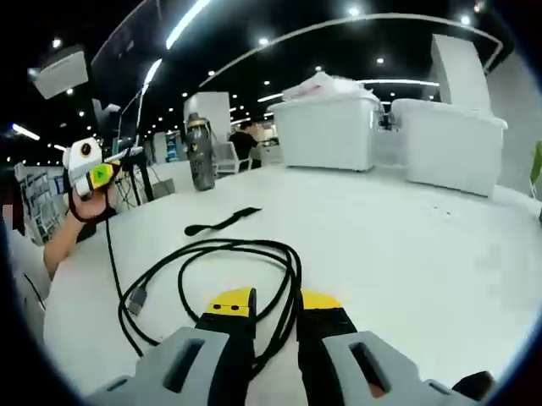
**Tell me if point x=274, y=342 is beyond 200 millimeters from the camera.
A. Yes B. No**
B. No

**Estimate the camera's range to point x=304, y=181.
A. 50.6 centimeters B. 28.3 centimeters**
A. 50.6 centimeters

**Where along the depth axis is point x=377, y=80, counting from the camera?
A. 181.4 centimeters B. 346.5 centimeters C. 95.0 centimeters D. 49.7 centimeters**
B. 346.5 centimeters

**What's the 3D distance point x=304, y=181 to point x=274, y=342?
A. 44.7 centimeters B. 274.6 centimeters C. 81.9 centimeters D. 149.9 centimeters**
A. 44.7 centimeters

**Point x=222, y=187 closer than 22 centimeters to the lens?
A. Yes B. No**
B. No

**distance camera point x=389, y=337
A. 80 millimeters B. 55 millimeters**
A. 80 millimeters

